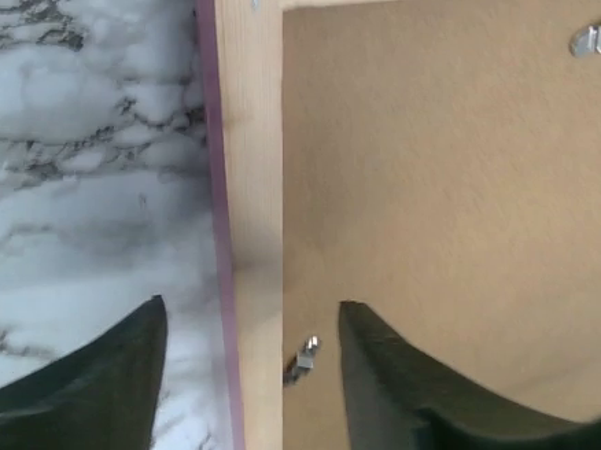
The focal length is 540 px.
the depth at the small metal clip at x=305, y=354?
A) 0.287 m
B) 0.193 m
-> B) 0.193 m
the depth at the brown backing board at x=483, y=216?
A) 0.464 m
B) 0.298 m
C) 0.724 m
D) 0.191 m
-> D) 0.191 m
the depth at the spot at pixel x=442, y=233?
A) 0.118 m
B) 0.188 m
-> B) 0.188 m
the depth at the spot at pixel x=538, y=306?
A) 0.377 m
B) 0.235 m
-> B) 0.235 m
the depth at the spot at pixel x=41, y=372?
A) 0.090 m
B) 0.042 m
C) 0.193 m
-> A) 0.090 m
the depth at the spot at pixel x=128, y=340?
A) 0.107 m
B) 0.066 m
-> A) 0.107 m
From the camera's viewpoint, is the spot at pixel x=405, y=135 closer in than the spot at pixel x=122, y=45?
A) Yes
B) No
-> B) No
